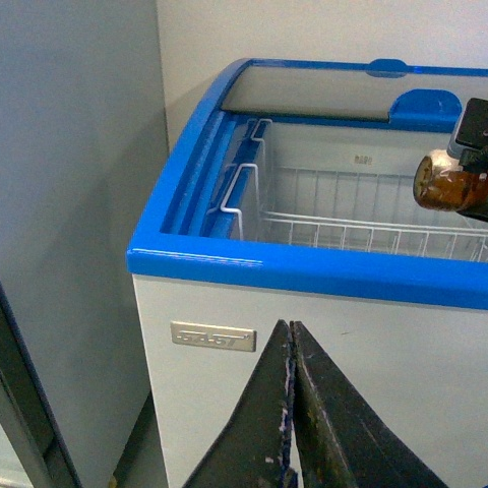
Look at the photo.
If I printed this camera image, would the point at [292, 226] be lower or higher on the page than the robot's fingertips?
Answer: higher
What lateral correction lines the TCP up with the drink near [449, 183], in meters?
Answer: 0.155 m to the right
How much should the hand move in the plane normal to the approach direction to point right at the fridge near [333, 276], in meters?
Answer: 0.049 m to the right and 0.088 m down
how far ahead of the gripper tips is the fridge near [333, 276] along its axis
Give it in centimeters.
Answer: 15.8 cm
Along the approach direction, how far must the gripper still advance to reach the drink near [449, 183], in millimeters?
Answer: 237 mm
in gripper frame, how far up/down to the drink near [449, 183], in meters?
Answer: 0.049 m down
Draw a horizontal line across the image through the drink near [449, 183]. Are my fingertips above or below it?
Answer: below
